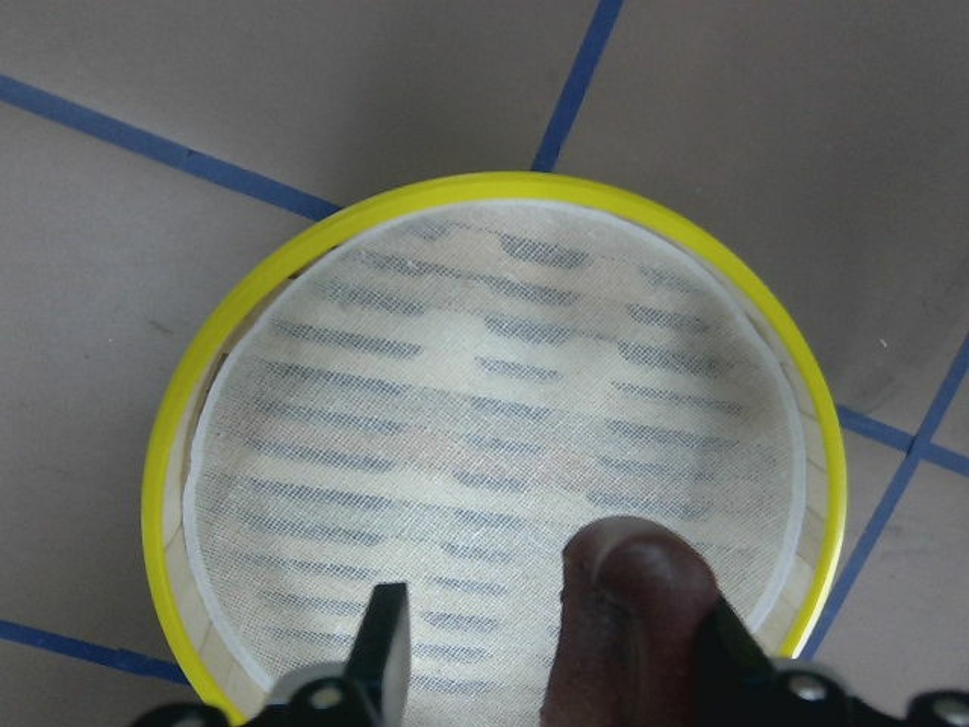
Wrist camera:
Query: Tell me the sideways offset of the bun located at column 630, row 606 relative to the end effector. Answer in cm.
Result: 1.8 cm right
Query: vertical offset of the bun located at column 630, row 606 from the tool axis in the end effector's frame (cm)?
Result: 0.7 cm up
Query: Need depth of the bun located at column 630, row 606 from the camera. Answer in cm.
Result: roughly 15.1 cm
